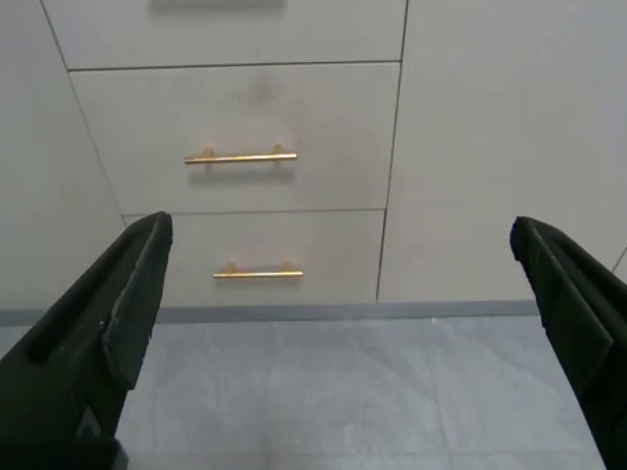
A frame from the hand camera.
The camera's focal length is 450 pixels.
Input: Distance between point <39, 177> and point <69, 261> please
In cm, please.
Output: 20.2 centimetres
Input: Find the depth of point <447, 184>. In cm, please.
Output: 74.7 centimetres
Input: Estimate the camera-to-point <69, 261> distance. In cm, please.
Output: 86.0 centimetres
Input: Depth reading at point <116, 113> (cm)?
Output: 64.9 centimetres
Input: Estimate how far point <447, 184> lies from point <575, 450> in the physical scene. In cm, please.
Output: 55.1 centimetres
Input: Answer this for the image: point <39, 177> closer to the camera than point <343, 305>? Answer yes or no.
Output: yes
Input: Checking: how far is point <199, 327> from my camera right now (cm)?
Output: 98.4 centimetres
